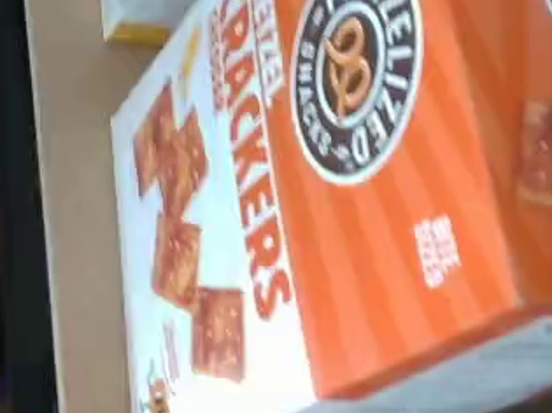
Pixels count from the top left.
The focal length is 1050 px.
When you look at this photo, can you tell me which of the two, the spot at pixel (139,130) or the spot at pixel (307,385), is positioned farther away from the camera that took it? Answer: The spot at pixel (139,130)
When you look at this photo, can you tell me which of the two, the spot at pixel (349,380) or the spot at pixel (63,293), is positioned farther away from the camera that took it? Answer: The spot at pixel (63,293)
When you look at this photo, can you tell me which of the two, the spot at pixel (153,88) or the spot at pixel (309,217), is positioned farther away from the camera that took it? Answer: The spot at pixel (153,88)
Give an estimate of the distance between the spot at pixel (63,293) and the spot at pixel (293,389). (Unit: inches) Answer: 5.4 inches
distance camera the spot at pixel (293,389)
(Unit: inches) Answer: 10.6 inches
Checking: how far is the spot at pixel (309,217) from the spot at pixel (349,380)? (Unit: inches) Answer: 1.6 inches
